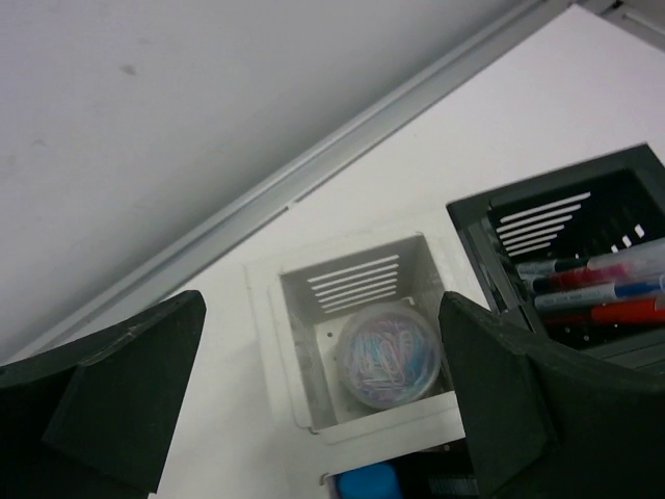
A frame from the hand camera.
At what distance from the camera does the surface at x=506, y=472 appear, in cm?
The depth is 9.4 cm.
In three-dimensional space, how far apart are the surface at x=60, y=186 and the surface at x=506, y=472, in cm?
Best guess: 33.5 cm.
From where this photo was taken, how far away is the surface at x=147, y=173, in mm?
About 336 mm.
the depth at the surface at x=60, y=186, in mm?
I'd say 299 mm.
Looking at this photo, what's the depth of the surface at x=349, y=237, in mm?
I'd say 203 mm.
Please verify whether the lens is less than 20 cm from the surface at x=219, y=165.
no
